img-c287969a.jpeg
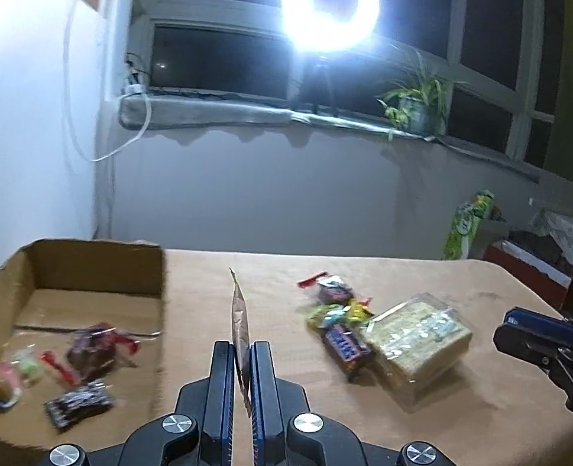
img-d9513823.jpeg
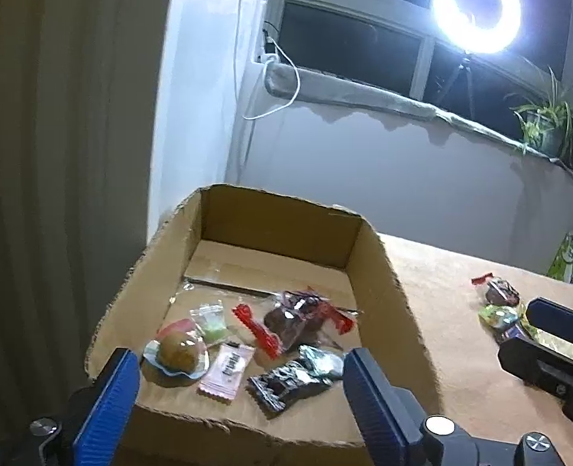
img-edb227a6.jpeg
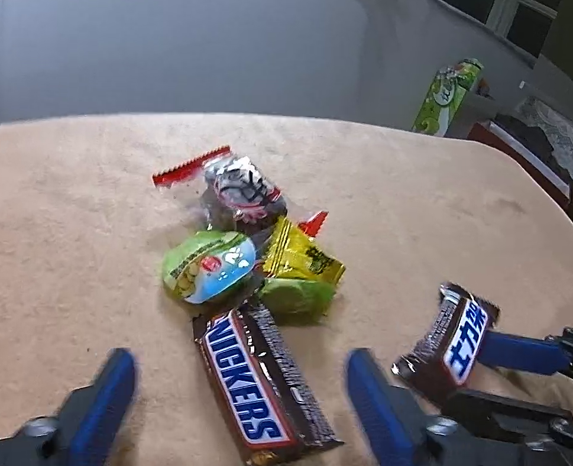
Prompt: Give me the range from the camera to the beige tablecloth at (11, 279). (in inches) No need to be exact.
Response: 5 inches

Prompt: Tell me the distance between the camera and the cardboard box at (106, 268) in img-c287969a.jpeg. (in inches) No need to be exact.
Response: 14 inches

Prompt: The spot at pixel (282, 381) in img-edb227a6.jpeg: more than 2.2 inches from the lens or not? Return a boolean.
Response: true

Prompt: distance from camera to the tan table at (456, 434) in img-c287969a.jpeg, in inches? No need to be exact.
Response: 11 inches

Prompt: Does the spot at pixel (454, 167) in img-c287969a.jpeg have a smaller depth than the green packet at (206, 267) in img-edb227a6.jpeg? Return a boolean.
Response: false

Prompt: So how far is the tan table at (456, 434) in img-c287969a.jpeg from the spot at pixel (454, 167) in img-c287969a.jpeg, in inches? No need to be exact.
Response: 39 inches

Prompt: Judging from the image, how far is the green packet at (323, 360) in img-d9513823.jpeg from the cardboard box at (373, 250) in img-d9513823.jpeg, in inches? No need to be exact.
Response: 5 inches

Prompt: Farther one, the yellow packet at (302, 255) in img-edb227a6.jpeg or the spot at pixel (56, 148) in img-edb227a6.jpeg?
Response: the spot at pixel (56, 148) in img-edb227a6.jpeg

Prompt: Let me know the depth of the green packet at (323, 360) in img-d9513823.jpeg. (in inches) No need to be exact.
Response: 9 inches

